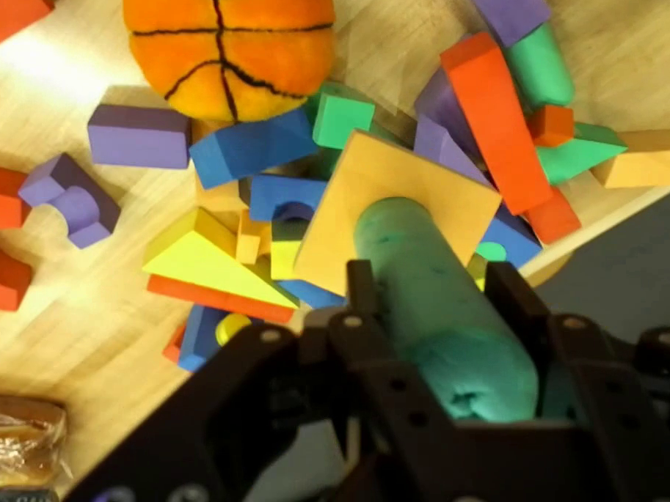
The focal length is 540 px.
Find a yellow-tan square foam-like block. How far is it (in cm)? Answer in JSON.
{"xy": [656, 162], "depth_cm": 47.6}
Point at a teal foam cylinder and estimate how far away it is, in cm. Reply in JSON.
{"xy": [536, 59], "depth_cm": 41.2}
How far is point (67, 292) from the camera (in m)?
0.58
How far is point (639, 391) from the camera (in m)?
0.10
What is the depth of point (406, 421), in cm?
8.7
